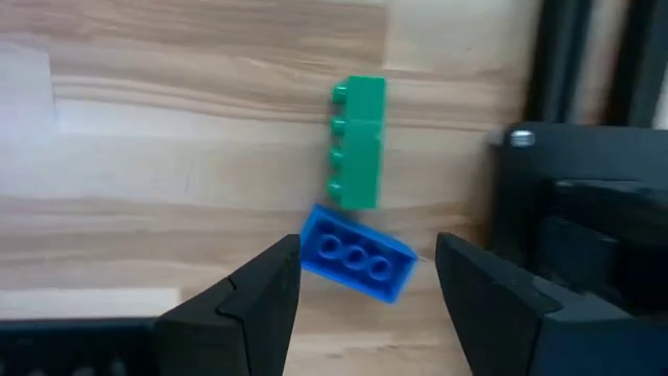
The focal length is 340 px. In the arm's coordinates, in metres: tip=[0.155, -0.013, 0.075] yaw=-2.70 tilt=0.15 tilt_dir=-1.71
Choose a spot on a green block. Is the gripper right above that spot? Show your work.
Green block: at (358, 94)
Spot straight below the gripper: (351, 197)
Offset right in the picture ≈ 0.003 m
Offset up in the picture ≈ 0.049 m
Picture right, in the arm's axes = (cos(yaw), sin(yaw)) = (cos(-2.70), sin(-2.70)) = (-0.904, -0.427)
Picture up, in the arm's axes = (-sin(yaw), cos(yaw)) = (0.427, -0.904)
Move = offset right × picture right + offset up × picture up = 0.003 × (-0.904, -0.427) + 0.049 × (0.427, -0.904) = (0.018, -0.046) m
Goal = tip + move = (0.155, -0.013) + (0.018, -0.046) = (0.173, -0.059) m
Length of the move = √(0.018² + (-0.046)²) = 0.049 m
Lined up (within 0.02 m)? 0.049 ≥ 0.02, so no
